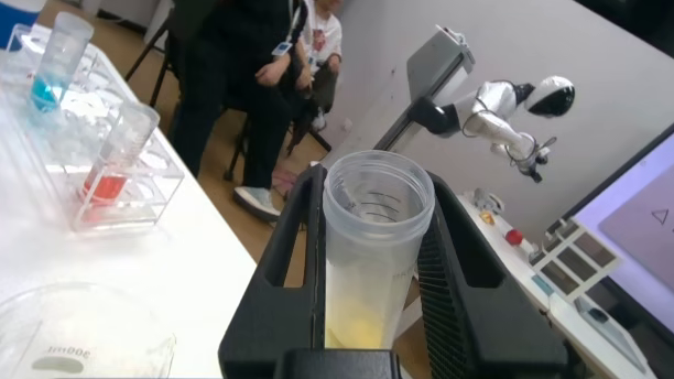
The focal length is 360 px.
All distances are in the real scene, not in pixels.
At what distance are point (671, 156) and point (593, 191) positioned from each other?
433 millimetres

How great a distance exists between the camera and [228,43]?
4.791ft

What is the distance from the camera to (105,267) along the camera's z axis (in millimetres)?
314

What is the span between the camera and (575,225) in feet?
5.11

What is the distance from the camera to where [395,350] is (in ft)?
5.66

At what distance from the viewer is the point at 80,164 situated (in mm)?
386

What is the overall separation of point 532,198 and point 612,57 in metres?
1.11

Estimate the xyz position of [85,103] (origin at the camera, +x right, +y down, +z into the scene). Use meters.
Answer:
(-0.282, -0.097, 0.401)

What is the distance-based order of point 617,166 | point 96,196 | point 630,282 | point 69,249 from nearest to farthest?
point 69,249 → point 96,196 → point 630,282 → point 617,166

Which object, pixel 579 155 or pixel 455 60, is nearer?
pixel 455 60

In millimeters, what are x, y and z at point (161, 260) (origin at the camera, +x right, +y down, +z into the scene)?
(-176, 71, 358)

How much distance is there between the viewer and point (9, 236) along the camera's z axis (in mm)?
284

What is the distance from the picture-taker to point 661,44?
2649 millimetres

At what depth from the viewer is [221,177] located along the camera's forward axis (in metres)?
1.95

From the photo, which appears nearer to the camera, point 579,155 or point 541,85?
point 541,85

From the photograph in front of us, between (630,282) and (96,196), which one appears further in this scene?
(630,282)

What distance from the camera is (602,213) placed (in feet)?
7.39

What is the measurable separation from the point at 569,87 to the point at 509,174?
1.27 meters

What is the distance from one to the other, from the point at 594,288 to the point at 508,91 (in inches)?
65.86

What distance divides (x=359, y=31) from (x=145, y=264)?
357.5 cm

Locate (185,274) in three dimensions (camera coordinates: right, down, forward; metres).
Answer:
(-0.154, 0.087, 0.363)

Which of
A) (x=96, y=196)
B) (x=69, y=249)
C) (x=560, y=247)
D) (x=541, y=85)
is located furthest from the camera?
(x=541, y=85)

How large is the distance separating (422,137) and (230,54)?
82.64 inches
